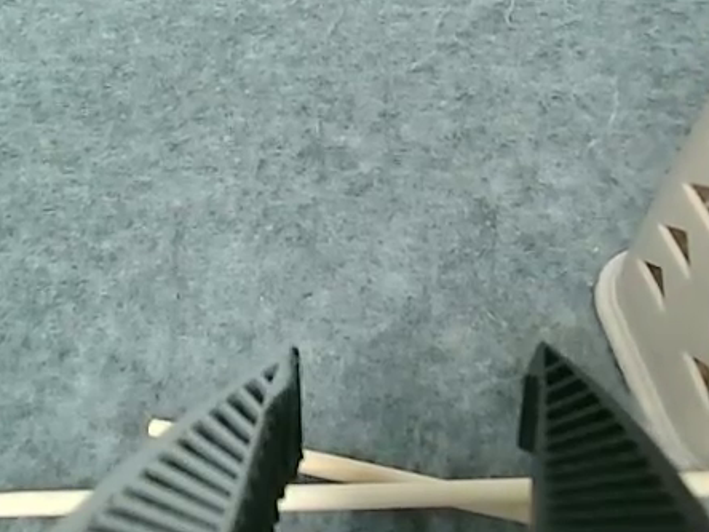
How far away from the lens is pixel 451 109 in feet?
0.711

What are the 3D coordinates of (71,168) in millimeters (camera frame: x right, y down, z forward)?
(-79, -27, 203)

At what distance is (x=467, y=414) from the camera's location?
0.603 feet

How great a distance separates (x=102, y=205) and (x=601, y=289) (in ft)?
0.448

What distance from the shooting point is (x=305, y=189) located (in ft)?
0.671

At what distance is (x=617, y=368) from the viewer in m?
0.191

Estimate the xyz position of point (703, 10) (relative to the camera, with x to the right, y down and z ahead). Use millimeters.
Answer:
(115, -85, 237)

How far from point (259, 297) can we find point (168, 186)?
4.3cm

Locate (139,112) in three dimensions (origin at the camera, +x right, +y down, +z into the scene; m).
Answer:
(-0.063, -0.045, 0.212)

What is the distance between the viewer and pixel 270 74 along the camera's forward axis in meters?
0.219

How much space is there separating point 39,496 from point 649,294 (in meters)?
0.147

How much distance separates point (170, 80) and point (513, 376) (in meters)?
0.131

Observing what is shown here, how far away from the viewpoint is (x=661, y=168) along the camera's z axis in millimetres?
212

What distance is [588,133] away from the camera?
21.6 centimetres

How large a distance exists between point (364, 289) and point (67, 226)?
8.2 centimetres

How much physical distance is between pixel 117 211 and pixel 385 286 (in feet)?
0.250

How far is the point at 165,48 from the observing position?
0.724 ft

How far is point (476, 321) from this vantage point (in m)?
0.192
